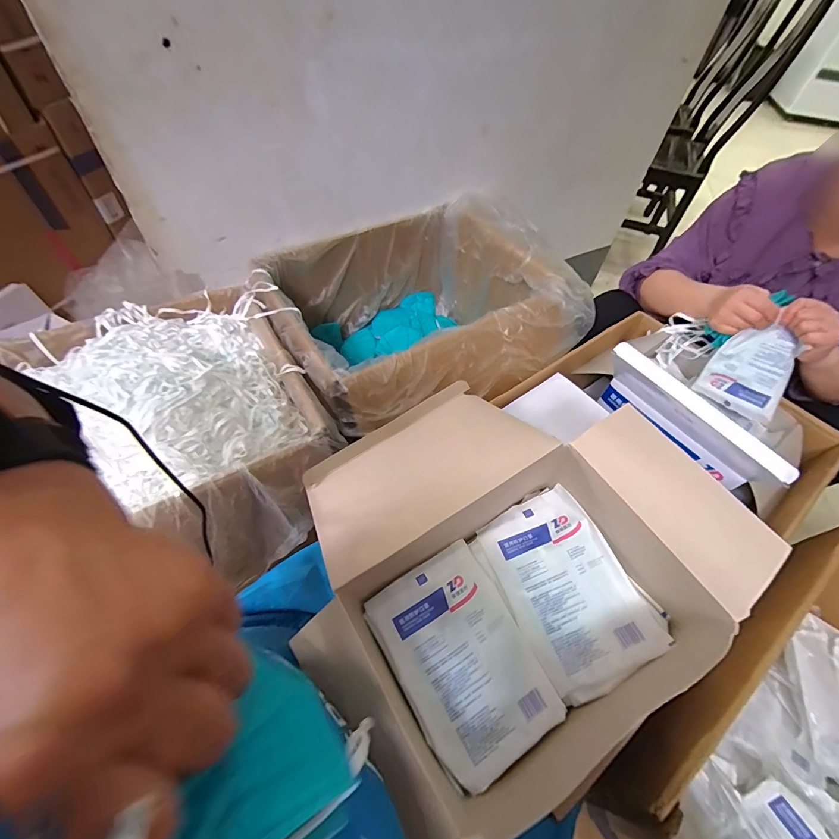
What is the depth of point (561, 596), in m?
0.42
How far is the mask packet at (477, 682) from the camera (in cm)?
39.9
